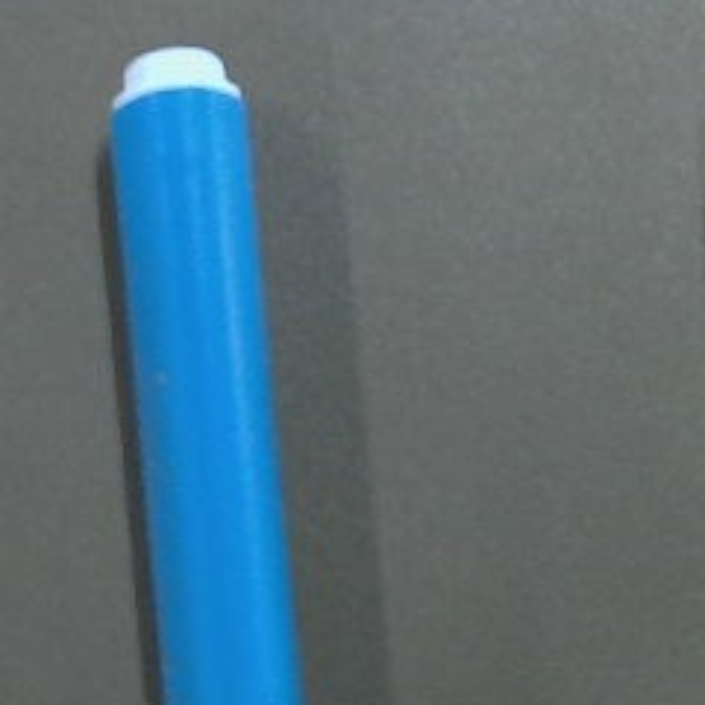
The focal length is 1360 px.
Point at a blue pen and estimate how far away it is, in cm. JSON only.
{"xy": [177, 124], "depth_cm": 15.2}
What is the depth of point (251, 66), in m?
0.17
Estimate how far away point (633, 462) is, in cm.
16.2
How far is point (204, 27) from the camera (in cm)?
16.6
